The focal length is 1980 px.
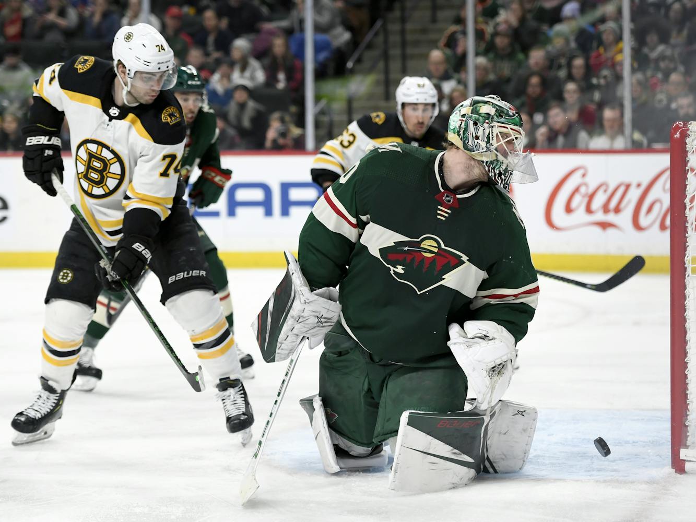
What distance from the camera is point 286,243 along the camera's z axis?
569 inches

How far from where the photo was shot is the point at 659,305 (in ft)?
38.2

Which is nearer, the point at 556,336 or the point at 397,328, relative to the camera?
the point at 397,328

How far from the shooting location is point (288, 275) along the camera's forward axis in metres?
5.17

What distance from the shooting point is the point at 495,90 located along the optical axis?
15.0m

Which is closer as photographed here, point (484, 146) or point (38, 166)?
point (484, 146)

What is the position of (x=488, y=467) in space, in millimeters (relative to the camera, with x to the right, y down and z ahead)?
(388, 568, 5460)

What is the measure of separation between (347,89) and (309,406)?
10.2 m

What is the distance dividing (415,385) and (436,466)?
31cm

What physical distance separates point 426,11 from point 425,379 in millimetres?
11282

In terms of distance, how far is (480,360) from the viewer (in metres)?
4.93

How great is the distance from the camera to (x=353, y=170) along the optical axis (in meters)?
5.23

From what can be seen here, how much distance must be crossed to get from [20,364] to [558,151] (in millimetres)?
6352

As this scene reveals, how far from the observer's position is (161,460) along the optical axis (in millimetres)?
5771

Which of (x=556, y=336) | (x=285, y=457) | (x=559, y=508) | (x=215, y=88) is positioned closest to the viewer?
(x=559, y=508)

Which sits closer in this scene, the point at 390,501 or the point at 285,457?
the point at 390,501

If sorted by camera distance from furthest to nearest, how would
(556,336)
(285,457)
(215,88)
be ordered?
(215,88)
(556,336)
(285,457)

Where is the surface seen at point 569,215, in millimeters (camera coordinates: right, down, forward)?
(1578, -321, 14104)

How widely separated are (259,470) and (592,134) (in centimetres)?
910

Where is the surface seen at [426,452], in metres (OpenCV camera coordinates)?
(0.20, 0.48, 4.98)

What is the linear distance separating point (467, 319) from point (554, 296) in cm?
708

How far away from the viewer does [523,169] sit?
4862mm

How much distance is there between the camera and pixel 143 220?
5963 mm
